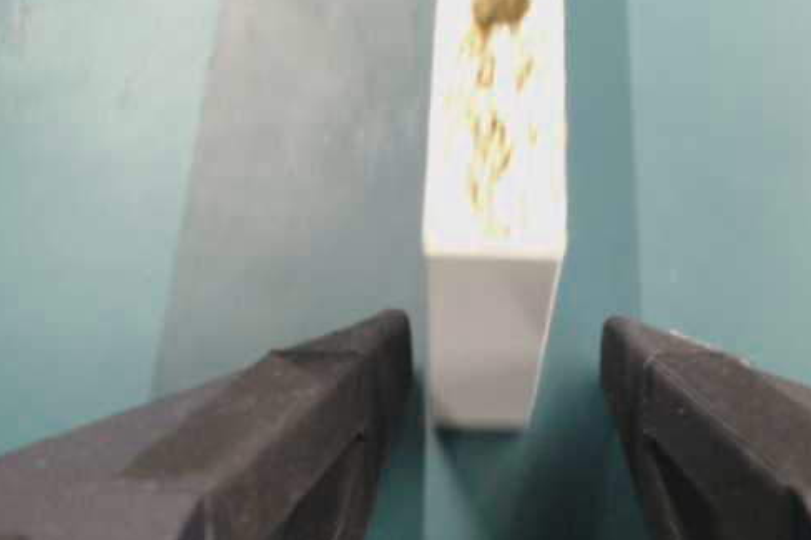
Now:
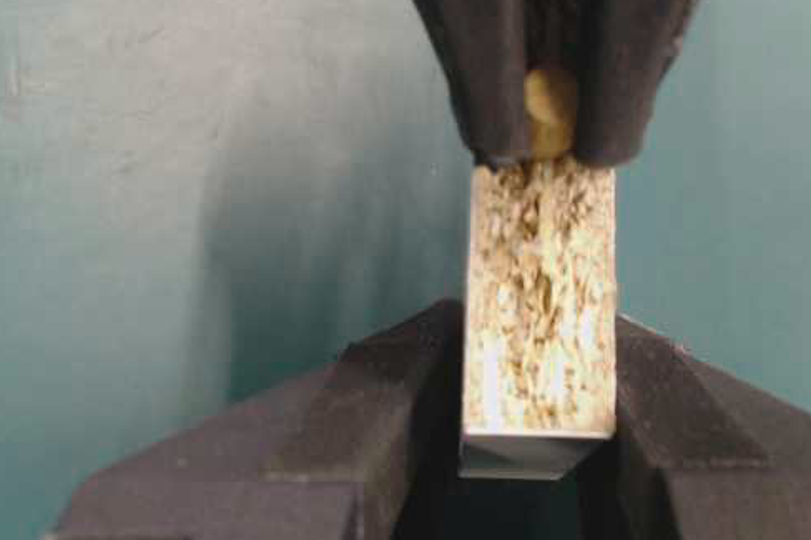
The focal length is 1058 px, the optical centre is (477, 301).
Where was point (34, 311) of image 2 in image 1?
[27, 231]
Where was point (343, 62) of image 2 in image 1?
[335, 5]
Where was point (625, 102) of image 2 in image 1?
moved
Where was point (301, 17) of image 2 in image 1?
out of view
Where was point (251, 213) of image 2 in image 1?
[242, 143]
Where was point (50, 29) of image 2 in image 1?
out of view
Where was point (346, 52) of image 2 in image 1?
out of view
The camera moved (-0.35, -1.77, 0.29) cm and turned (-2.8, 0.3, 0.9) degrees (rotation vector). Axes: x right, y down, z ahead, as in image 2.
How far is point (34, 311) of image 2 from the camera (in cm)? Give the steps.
Match in image 1: (27, 231)
Lens distortion: small
Without the rotation = (27, 231) rotated by (2.8, -0.3, -0.9) degrees = (17, 186)
Shift in y = 186 - 311 = -125 px
Pixels from centre = 186 - 301 = -115 px
Depth = (focal length * move down - pixels from centre * move ahead) / shift = (1058 * (-1.77) - (-115) * 0.29) / (-125) = (-1872.66 - (-33.35)) / (-125) = -1839.31 / (-125) = 14.7 cm
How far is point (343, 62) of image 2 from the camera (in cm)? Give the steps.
Match in image 1: (335, 5)
Lens distortion: small
Without the rotation = (335, 5) rotated by (2.8, -0.3, -0.9) degrees = (322, -49)
Shift in y = -49 - 62 = -111 px
Pixels from centre = -49 - 301 = -350 px
Depth = (focal length * move down - pixels from centre * move ahead) / shift = (1058 * (-1.77) - (-350) * 0.29) / (-111) = (-1872.66 - (-101.5)) / (-111) = -1771.16 / (-111) = 16.0 cm
